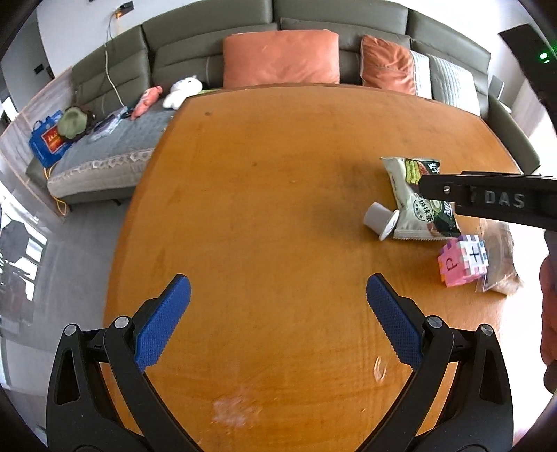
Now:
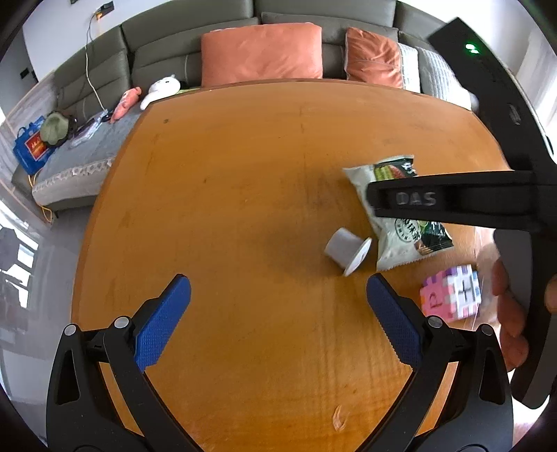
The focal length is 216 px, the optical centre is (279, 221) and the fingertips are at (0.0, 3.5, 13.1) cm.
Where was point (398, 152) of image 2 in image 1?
[413, 151]
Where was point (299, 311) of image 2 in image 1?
[344, 269]
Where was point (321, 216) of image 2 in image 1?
[357, 195]
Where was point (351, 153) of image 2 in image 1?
[376, 148]
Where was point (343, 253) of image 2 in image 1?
[377, 222]
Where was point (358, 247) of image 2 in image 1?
[388, 217]
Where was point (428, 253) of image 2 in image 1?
[438, 237]
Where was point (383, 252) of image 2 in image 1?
[401, 223]
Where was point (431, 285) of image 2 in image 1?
[447, 251]
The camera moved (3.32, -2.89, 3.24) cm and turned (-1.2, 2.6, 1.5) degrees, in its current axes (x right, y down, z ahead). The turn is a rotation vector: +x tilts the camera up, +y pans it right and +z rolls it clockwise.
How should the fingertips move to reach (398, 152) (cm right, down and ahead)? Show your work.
In image 1: (413, 151)
Lens distortion: too large to triangulate
Depth by eye ≈ 22.3 cm
Right of the camera ≈ 14.4 cm
Down from the camera ≈ -8.4 cm
Offset = (right, down, depth) − fingertips = (14.4, -8.4, 22.3) − (0.0, 3.5, 13.1) = (14.4, -11.9, 9.2) cm
Between the fingers? no
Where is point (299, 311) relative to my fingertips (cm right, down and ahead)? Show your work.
In image 1: (344, 269)
Lens distortion: small
Corrected for the turn = (344, 269) rotated by (1.2, -2.6, -1.5) degrees = (334, 262)
Parallax in y = 262 − 311 = -49 px
Pixels from centre = 262 − 221 = 41 px
Depth = (focal length × move down − pixels from centre × move ahead) ÷ parallax = (216 × (-2.89) − 41 × 3.24) ÷ (-49) = (-624.24 − 132.84) ÷ (-49) = -757.08 ÷ (-49) = 15.5 cm
Right of the camera ≈ 1.5 cm
Down from the camera ≈ 6.9 cm
Offset = (right, down, depth) − fingertips = (1.5, 6.9, 15.5) − (0.0, 3.5, 13.1) = (1.5, 3.4, 2.4) cm
Between the fingers? no
